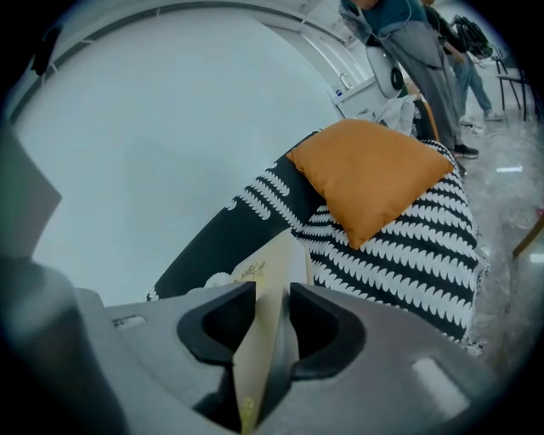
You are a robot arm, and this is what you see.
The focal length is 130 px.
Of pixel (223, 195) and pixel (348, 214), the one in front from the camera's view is pixel (348, 214).
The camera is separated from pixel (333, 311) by 2 in.
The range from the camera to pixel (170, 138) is 15 in.
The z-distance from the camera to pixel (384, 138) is 11 in.
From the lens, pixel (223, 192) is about 20 in away.
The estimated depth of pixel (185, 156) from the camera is 17 in.
